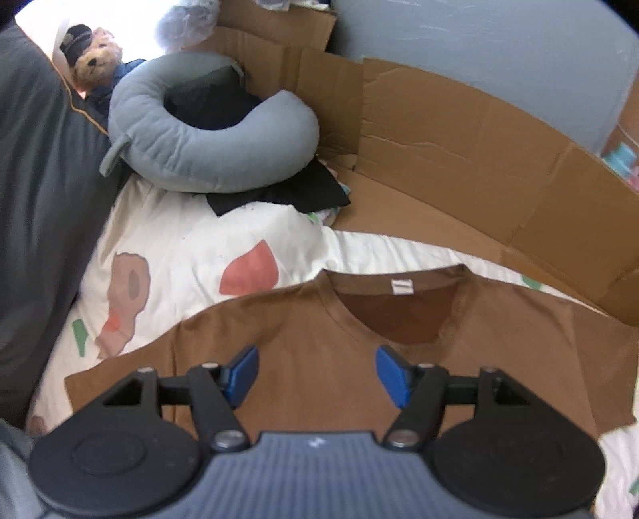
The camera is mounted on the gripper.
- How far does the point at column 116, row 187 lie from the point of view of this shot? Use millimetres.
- 315 millimetres
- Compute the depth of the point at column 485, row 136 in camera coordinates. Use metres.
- 0.343 metres
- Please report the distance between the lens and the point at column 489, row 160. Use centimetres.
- 36.7 centimetres
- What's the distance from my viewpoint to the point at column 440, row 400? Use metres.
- 0.077 metres
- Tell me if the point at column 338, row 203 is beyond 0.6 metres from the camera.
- Nope
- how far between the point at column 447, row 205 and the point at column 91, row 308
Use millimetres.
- 592 millimetres
